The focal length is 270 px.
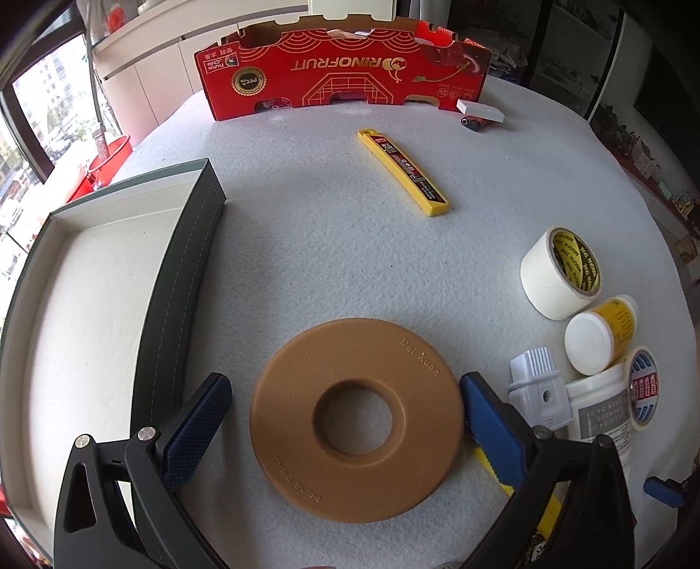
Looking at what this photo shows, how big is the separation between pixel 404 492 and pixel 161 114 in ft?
5.206

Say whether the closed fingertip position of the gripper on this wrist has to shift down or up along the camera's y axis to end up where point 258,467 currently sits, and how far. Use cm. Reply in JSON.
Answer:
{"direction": "down", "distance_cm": 3.8}

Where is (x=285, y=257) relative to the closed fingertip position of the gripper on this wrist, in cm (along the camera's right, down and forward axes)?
(-3.0, -5.7, 0.9)

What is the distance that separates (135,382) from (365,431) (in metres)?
0.094

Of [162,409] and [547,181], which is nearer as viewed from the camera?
[162,409]

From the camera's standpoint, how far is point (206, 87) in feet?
0.585

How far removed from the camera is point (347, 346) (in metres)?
0.101

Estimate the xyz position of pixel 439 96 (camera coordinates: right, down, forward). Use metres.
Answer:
(0.101, -0.213, 0.211)

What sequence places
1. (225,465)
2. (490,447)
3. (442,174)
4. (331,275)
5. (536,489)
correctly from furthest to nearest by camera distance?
(442,174)
(331,275)
(225,465)
(490,447)
(536,489)

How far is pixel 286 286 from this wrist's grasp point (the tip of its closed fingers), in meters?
0.050

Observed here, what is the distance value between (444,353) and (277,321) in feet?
0.262

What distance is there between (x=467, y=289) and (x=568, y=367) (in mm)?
80

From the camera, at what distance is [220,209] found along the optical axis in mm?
148

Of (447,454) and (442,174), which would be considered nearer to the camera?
(447,454)

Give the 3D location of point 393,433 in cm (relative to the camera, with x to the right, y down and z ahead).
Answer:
(2.0, 5.3, 9.5)

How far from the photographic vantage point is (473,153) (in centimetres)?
18.7

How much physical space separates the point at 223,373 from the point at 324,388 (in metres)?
0.052

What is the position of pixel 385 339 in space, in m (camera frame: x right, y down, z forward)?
(0.016, 0.016, 0.102)

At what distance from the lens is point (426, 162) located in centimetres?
17.8

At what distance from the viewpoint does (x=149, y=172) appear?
0.128 metres

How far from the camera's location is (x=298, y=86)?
0.199 metres

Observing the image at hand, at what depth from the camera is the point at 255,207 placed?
15.7cm

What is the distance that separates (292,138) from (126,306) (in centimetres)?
17.7

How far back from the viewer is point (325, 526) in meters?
0.084

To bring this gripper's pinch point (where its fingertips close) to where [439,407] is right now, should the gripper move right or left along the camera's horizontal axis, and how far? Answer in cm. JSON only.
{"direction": "right", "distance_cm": 3.6}

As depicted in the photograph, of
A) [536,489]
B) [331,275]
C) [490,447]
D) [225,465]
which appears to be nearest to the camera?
[536,489]
